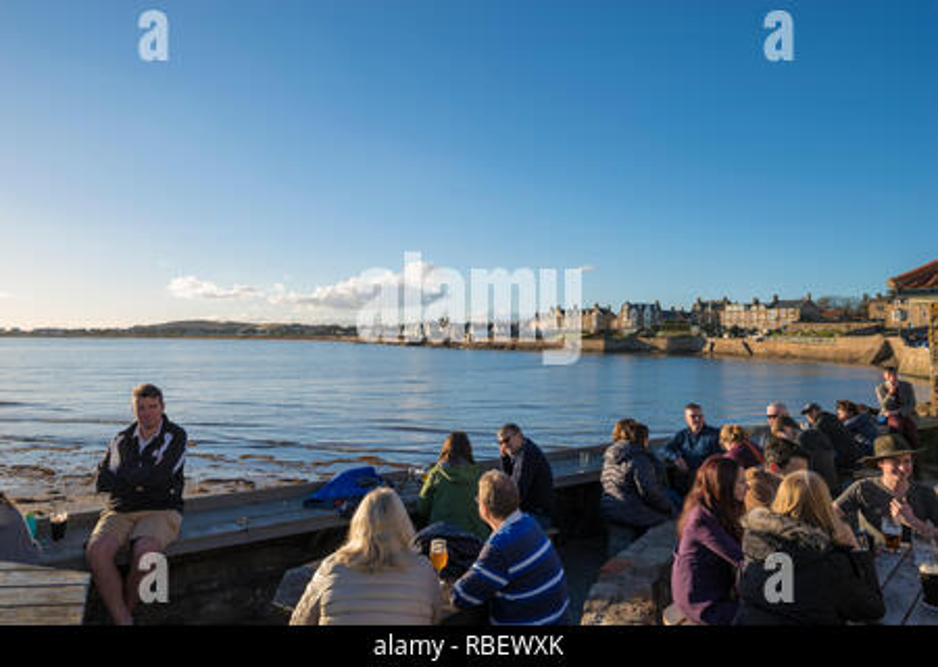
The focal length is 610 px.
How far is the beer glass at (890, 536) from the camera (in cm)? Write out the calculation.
Edge pixels: (892, 518), (892, 550)
Actual size ≈ 23.9 cm
Size in pixels = 550 - 518 = 32 px
Distance = focal length × actual size / size in pixels = 610 × 23.9 / 32 = 455.6 cm
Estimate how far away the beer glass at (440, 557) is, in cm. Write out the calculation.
Edge pixels: (439, 539), (439, 572)
Actual size ≈ 21.3 cm
Size in pixels = 572 - 539 = 33 px
Distance = focal length × actual size / size in pixels = 610 × 21.3 / 33 = 393.7 cm
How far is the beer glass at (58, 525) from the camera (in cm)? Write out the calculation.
Edge pixels: (58, 512), (58, 541)
Actual size ≈ 24.7 cm
Size in pixels = 541 - 512 = 29 px
Distance = focal length × actual size / size in pixels = 610 × 24.7 / 29 = 519.6 cm
